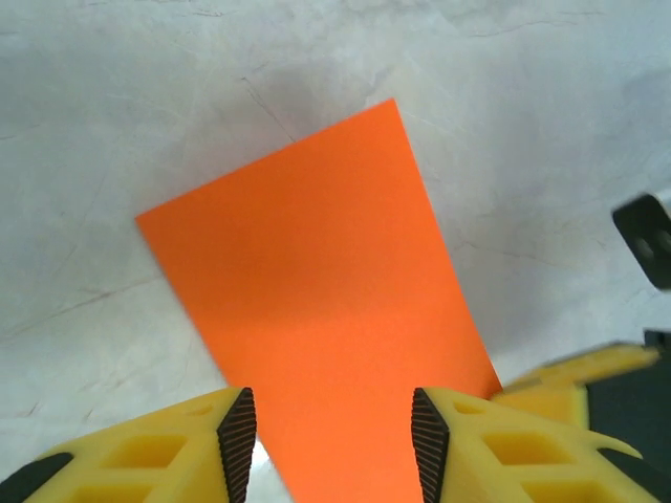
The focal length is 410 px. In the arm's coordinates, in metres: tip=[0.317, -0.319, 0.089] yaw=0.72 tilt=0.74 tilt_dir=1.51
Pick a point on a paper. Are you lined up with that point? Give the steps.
Paper: at (315, 293)
Where the gripper would land if it went straight down: (232, 357)
Error right in the picture ≈ 0.027 m
Error up in the picture ≈ 0.023 m
Picture right, in the arm's axes = (cos(yaw), sin(yaw)) = (cos(0.72), sin(0.72)) = (0.752, 0.659)
Picture up, in the arm's axes = (-sin(yaw), cos(yaw)) = (-0.659, 0.752)
Move = error right * picture right + error up * picture up = 0.027 * (0.752, 0.659) + 0.023 * (-0.659, 0.752) = (0.005, 0.035) m
New position = tip + move = (0.317, -0.319) + (0.005, 0.035) = (0.322, -0.284) m
Distance to move = sqrt(0.005^2 + 0.035^2) = 0.035 m
Lined up (within 0.02 m)? 0.035 >= 0.02, so no
